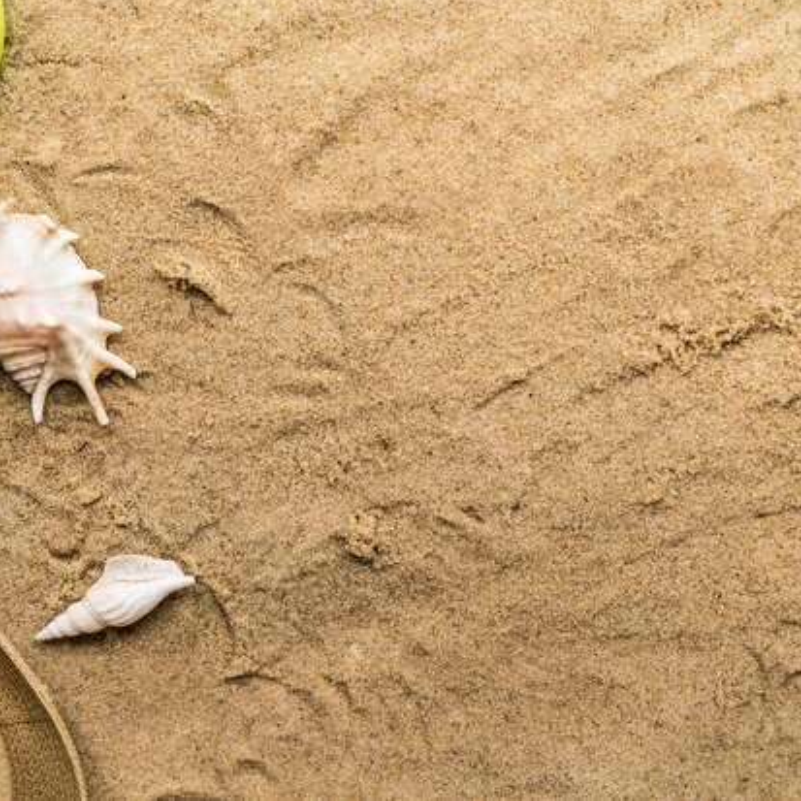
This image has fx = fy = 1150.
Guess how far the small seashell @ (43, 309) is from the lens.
Maybe 58.4 centimeters.

